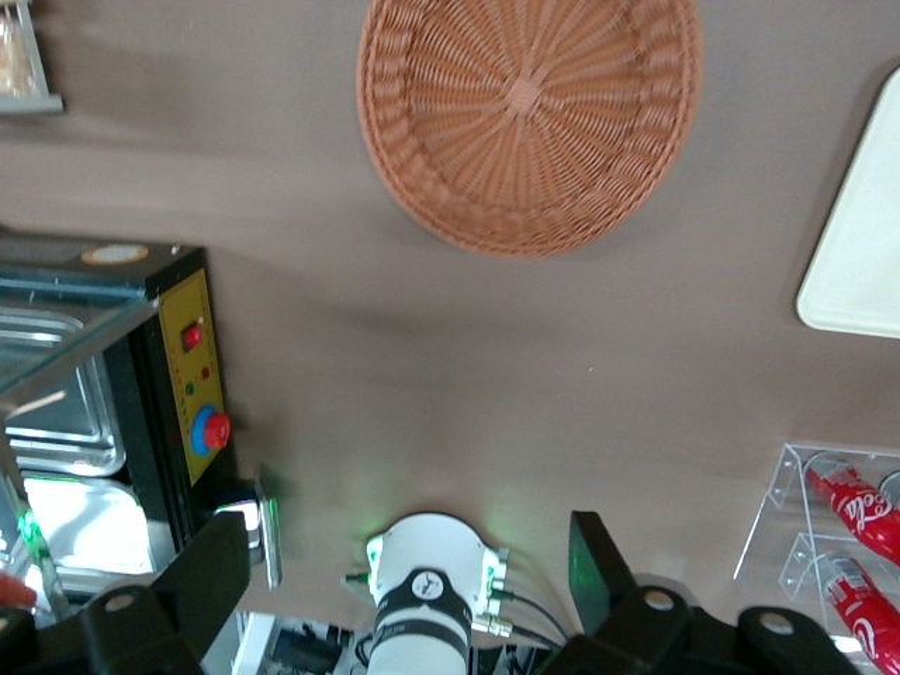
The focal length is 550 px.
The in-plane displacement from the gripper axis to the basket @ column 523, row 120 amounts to 8 cm to the right and 20 cm up.
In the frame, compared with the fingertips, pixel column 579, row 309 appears higher.
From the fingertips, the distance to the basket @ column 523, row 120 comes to 45 cm.
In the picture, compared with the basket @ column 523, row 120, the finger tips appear lower.
